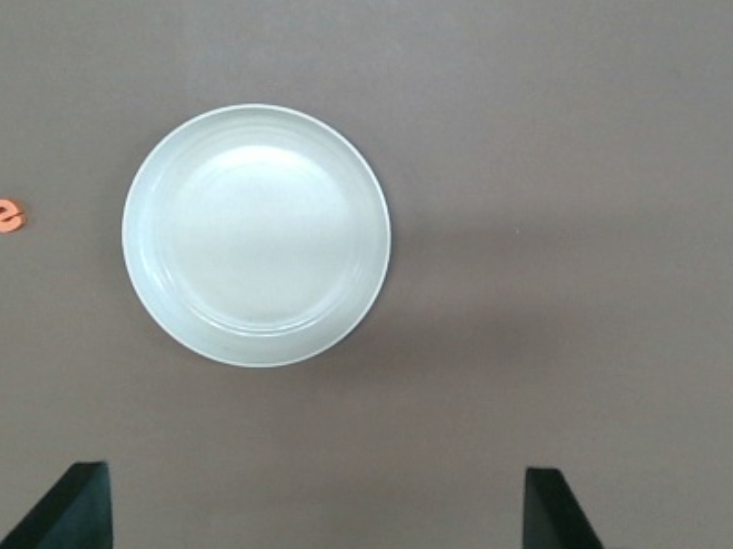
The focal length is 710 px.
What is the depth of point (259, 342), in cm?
54.6
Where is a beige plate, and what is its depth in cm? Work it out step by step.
Pixel: (259, 237)
Opposite edges: (122, 236), (391, 236)
Span in the image = 391 - 122 = 269 px
True span ≈ 20.0 cm
Distance = focal length · true span / span in the image = 710 · 20.0 / 269 = 52.8 cm
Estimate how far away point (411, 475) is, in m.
0.58
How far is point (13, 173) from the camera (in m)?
0.54
